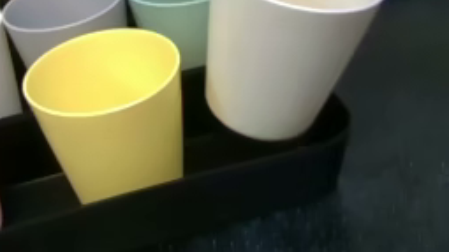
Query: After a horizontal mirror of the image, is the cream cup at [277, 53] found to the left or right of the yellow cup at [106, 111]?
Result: left
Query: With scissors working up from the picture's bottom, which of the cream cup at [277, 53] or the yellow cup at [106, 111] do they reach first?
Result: the yellow cup
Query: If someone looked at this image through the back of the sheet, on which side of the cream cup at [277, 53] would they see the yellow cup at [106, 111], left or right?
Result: right
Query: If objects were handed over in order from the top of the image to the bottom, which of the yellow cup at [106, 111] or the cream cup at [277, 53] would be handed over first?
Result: the cream cup
